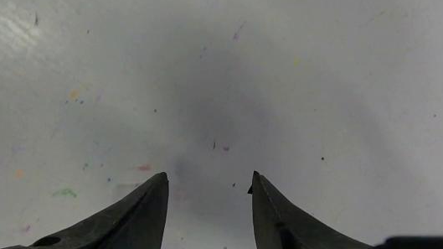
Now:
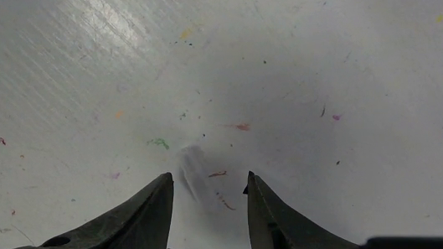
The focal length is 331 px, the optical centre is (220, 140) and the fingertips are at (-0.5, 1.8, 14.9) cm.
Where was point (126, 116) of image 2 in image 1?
[27, 174]
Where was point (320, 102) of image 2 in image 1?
[210, 138]
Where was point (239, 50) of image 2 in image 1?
[130, 103]
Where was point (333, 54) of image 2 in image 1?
[215, 97]
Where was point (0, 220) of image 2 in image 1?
out of view
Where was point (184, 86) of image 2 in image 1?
[82, 140]
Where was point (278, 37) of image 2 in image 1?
[164, 88]
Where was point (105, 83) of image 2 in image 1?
out of view
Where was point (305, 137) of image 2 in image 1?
[202, 169]
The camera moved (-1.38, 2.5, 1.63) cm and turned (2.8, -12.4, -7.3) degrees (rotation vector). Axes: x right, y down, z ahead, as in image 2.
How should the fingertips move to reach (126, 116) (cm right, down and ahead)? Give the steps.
In image 1: (27, 174)
Lens distortion: small
Corrected for the turn = (27, 174) rotated by (-2.8, 12.4, 7.3) degrees = (109, 168)
Shift in y = 168 − 116 = 52 px
Pixels from centre = 168 − 140 = 28 px
Depth = (focal length × move down − pixels from centre × move ahead) / shift = (331 × 2.5 − 28 × 1.63) / 52 = (827.5 − 45.64) / 52 = 781.86 / 52 = 15.0 cm
Right of the camera = (x − centre x) × depth / focal length = (126 − 220) × 15.0 / 331 = -4.3 cm
Down from the camera = (y − centre y) × depth / focal length = (116 − 140) × 15.0 / 331 = -1.1 cm
Offset = (right, down, depth) − fingertips = (-4.3, -1.1, 15.0) − (-0.5, 1.8, 14.9) = (-3.8, -2.9, 0.1) cm
Between the fingers? no
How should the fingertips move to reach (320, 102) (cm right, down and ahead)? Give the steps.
In image 1: (210, 138)
Lens distortion: small
Corrected for the turn = (210, 138) rotated by (-2.8, 12.4, 7.3) degrees = (281, 158)
Shift in y = 158 − 102 = 56 px
Pixels from centre = 158 − 140 = 18 px
Depth = (focal length × move down − pixels from centre × move ahead) / shift = (331 × 2.5 − 18 × 1.63) / 56 = (827.5 − 29.34) / 56 = 798.16 / 56 = 14.3 cm
Right of the camera = (x − centre x) × depth / focal length = (320 − 220) × 14.3 / 331 = 4.3 cm
Down from the camera = (y − centre y) × depth / focal length = (102 − 140) × 14.3 / 331 = -1.6 cm
Offset = (right, down, depth) − fingertips = (4.3, -1.6, 14.3) − (-0.5, 1.8, 14.9) = (4.8, -3.4, -0.6) cm
Between the fingers? no
